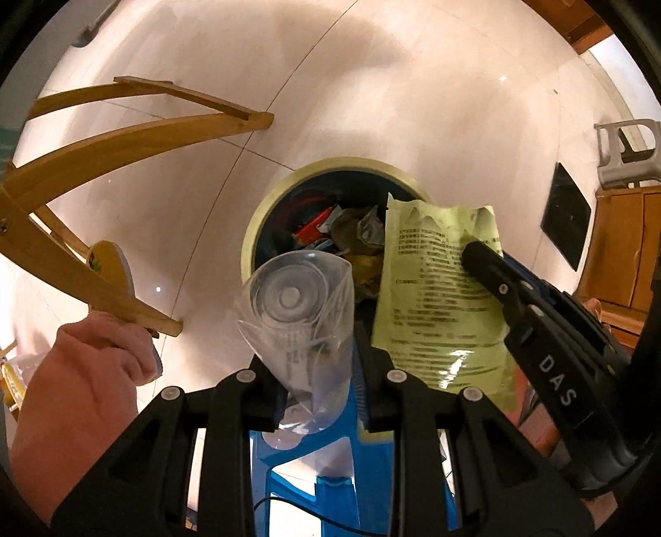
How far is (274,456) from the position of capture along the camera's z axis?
0.412m

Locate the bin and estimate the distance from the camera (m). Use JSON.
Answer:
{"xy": [265, 215], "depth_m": 0.283}

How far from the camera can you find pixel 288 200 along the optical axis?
1.047 feet

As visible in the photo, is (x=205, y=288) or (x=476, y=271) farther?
(x=205, y=288)

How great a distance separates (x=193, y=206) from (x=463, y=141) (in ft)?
2.354

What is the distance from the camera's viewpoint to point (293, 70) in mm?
529

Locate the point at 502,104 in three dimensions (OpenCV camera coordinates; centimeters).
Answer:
(56.9, -51.3, 54.4)

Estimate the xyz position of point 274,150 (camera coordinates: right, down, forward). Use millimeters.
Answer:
(-113, -268, 549)

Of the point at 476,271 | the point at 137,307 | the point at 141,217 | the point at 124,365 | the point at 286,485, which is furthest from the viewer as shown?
the point at 141,217

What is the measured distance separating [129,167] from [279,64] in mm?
509

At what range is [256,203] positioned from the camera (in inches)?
21.91

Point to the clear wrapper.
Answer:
(298, 314)

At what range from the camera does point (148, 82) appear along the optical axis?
0.355 metres

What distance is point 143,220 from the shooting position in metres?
0.554

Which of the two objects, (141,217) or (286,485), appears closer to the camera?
(286,485)

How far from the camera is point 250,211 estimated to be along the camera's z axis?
0.558 metres

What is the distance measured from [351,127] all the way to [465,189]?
32.7 centimetres

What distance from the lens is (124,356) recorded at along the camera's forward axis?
265mm

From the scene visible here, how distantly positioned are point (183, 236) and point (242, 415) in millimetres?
598
